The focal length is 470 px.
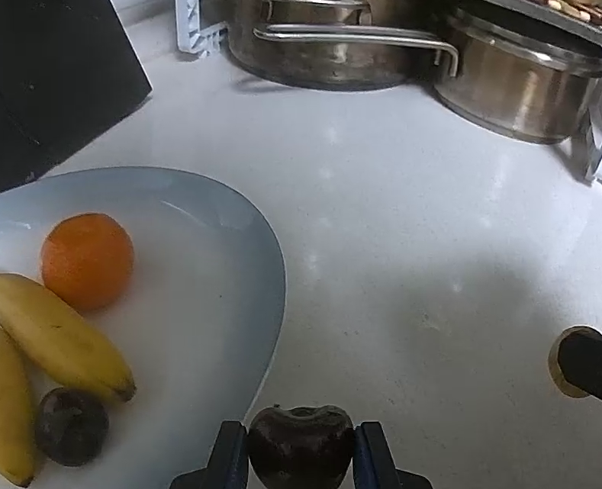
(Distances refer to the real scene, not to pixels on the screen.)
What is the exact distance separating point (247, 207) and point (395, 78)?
0.825ft

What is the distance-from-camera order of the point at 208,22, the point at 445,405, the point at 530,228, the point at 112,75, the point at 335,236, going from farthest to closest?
the point at 208,22 → the point at 112,75 → the point at 530,228 → the point at 335,236 → the point at 445,405

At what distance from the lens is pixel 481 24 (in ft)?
1.076

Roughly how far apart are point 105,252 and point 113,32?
196mm

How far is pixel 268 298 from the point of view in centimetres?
19.9

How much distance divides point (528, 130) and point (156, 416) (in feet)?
1.189

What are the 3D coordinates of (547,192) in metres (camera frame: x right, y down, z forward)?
(0.185, -0.045, 0.320)

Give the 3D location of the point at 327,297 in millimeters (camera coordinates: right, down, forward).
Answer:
(13, 26, 229)

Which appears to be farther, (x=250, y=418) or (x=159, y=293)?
(x=159, y=293)

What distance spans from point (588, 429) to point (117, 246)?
9.31 inches

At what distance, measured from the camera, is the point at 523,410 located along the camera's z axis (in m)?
0.187

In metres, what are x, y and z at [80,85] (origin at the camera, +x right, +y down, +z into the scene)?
(-0.154, -0.117, 0.295)

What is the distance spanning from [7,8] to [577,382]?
0.331 metres

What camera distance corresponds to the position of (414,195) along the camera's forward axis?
0.298m

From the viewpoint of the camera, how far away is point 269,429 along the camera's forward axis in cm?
11.0

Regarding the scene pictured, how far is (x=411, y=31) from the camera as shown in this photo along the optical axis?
361 mm

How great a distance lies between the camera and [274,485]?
109mm

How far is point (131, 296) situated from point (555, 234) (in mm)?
263

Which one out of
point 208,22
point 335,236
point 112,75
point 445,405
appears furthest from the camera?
point 208,22

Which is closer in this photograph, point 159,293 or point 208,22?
point 159,293

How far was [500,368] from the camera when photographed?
203 mm

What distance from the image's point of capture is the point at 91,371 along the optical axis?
160 millimetres

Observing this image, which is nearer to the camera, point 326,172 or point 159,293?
point 159,293
